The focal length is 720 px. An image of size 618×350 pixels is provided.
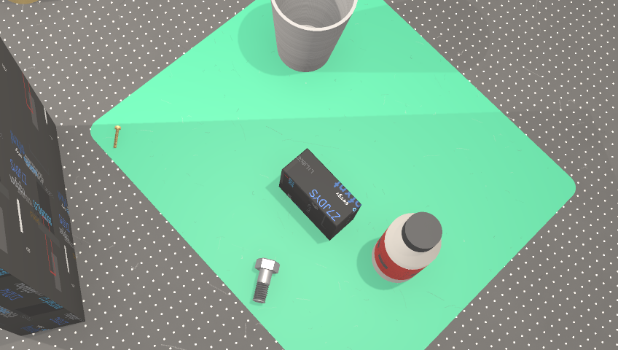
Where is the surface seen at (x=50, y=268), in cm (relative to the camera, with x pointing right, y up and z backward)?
(-19.0, -6.9, -52.6)

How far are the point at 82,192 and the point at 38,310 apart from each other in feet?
0.503

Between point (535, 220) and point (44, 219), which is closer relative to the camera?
point (44, 219)

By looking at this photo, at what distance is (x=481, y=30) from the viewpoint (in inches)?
29.63

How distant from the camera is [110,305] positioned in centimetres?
62.8

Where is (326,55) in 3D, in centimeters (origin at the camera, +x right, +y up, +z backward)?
(1.7, 11.5, -69.0)

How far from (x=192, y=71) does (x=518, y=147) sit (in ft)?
1.091

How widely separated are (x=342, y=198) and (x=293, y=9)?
0.204 metres

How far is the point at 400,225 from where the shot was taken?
58.4 cm

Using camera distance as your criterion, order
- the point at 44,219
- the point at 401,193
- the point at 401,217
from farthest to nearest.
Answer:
1. the point at 401,193
2. the point at 401,217
3. the point at 44,219

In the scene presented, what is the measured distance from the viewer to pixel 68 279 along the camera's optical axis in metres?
0.583

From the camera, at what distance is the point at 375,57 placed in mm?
730

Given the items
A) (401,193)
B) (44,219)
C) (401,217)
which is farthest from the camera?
(401,193)

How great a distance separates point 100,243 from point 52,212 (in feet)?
0.260

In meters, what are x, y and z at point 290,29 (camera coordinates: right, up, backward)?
(-0.016, 0.128, -0.629)

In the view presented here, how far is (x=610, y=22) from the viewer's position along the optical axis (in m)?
0.771

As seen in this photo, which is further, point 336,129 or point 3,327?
point 336,129

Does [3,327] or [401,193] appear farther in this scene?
[401,193]

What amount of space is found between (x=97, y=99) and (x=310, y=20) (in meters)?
0.224

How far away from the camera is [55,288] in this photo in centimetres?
52.7

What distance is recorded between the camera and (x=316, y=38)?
634mm

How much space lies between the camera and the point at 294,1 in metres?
0.693

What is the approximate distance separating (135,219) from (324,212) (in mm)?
176
